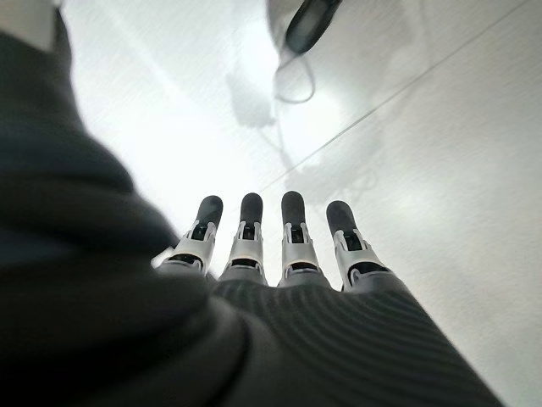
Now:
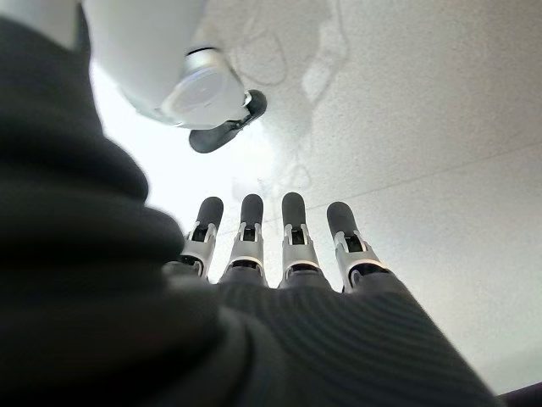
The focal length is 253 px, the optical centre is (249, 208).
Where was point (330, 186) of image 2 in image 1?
[462, 25]
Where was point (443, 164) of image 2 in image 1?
out of view
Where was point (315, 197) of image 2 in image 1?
[446, 46]
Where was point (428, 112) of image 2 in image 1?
out of view
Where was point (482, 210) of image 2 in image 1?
out of view
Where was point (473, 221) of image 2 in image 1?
out of view
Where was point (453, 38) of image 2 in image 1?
out of view
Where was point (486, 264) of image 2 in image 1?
out of view
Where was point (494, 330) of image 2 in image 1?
out of view
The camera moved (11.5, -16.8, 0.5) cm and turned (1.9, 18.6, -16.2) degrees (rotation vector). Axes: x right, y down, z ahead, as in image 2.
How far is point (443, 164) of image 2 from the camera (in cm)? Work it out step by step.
In image 1: out of view, so can't triangulate
Depth ≈ 54.4 cm
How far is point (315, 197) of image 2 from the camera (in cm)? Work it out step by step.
In image 1: (446, 46)
Lens distortion: small
Corrected for the turn = (446, 46) rotated by (-1.9, -18.6, 16.2) degrees = (363, 124)
Shift in y = 124 − 197 = -73 px
Pixels from centre = 124 − 208 = -84 px
Depth = (focal length × move down − pixels from centre × move ahead) / shift = (253 × (-16.8) − (-84) × 0.5) / (-73) = (-4250.4 − (-42)) / (-73) = -4208.4 / (-73) = 57.6 cm
